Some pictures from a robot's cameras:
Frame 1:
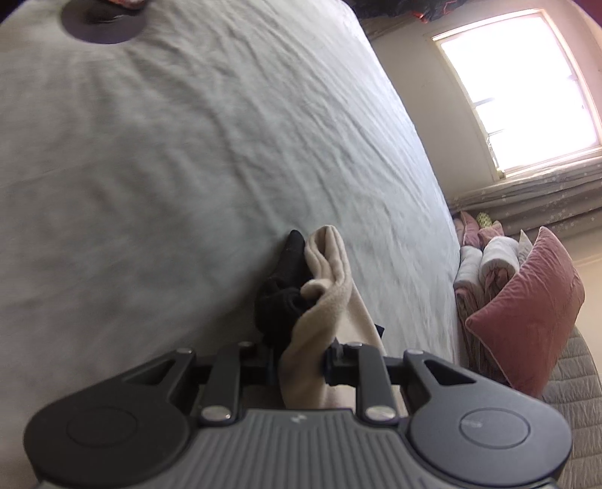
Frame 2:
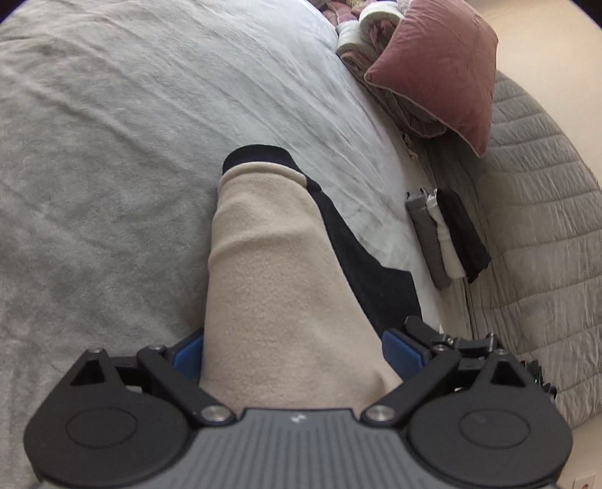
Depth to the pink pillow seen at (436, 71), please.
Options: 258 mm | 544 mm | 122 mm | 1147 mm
544 mm
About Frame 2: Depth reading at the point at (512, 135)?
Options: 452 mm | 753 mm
753 mm
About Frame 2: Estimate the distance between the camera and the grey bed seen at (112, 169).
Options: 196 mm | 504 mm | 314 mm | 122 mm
122 mm
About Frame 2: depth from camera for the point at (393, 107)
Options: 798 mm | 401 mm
798 mm
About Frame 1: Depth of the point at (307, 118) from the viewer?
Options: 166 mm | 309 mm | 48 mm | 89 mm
309 mm
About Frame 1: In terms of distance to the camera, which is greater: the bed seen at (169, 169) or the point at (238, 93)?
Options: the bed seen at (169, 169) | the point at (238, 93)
the point at (238, 93)
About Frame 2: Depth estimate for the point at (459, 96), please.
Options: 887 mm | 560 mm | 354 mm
560 mm
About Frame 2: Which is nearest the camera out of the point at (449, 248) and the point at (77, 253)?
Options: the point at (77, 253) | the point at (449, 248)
the point at (77, 253)
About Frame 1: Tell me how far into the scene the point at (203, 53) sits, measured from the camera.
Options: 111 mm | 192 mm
192 mm
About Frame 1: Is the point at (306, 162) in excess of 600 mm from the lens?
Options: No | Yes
No
